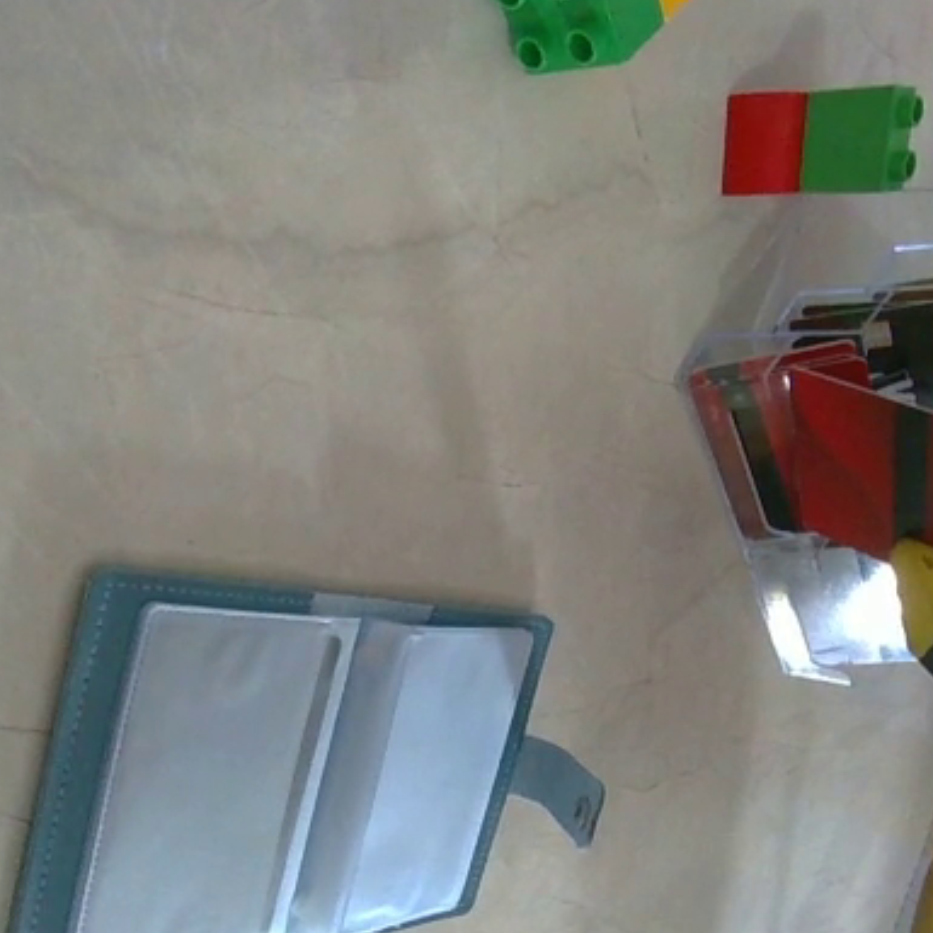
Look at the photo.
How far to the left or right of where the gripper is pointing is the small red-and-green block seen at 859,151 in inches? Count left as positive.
-5.5
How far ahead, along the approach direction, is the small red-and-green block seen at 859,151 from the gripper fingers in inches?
10.2
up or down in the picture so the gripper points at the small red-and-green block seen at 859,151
up
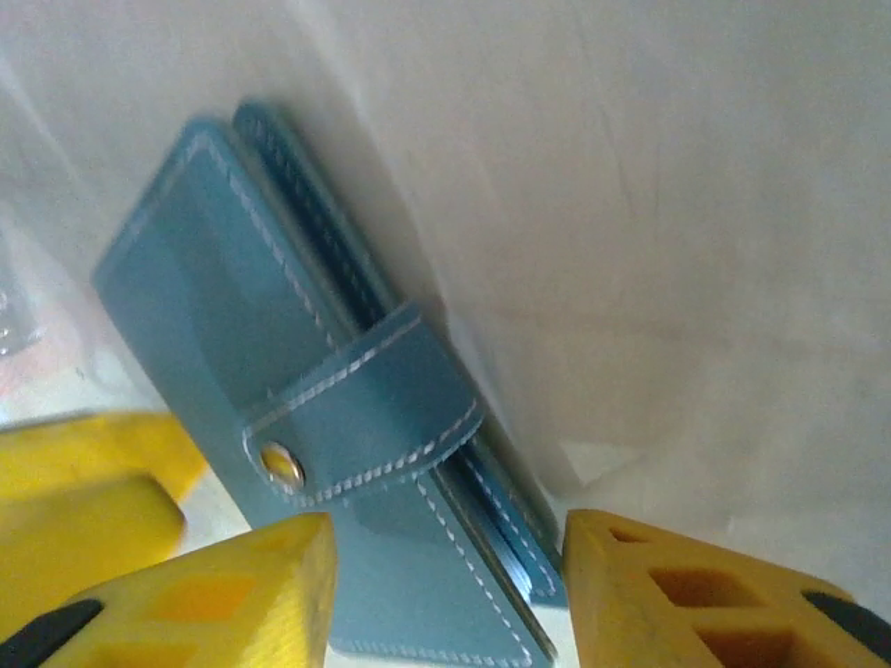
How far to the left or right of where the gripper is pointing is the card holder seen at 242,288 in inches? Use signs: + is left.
1.3
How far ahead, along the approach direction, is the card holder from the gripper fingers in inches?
0.4
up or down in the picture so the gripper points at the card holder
up
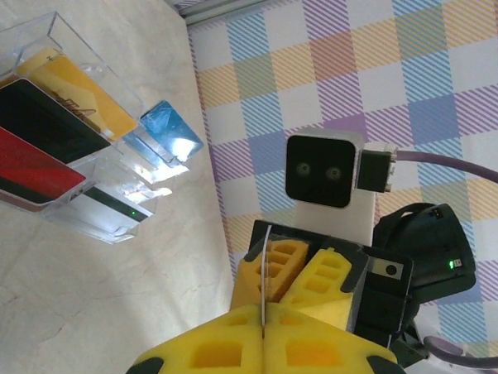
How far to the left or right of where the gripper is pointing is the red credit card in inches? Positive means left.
7.2
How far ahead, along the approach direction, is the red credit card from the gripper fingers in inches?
6.8
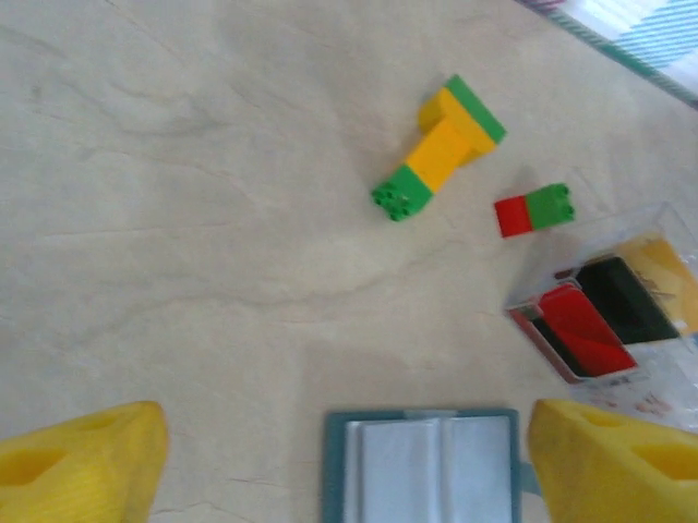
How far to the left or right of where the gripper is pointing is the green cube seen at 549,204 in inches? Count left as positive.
-6.4
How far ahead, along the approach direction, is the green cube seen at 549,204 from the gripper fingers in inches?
10.1
